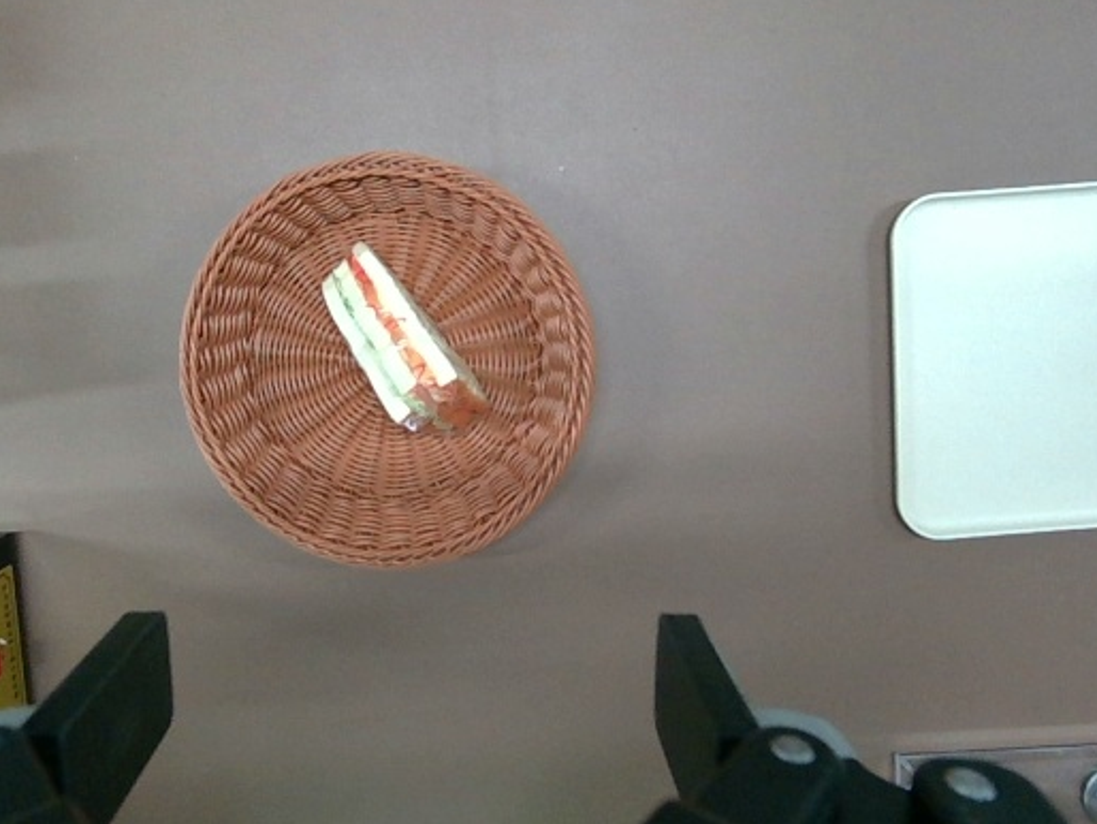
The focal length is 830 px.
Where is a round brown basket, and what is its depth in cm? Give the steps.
Pixel: (276, 438)
Edges: (189, 410), (588, 310)
Apparent span = sqrt((588 - 189)**2 + (410 - 310)**2) = 411 px
Real span ~ 29.2 cm
Depth = focal length * real span / apparent span = 830 * 29.2 / 411 = 59.0 cm
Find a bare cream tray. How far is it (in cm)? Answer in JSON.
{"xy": [1034, 361], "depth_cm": 63.1}
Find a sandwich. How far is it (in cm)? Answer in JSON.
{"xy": [398, 342], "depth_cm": 52.9}
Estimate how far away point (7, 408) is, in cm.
64.7
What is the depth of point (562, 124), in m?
0.62
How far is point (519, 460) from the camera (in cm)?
61.5
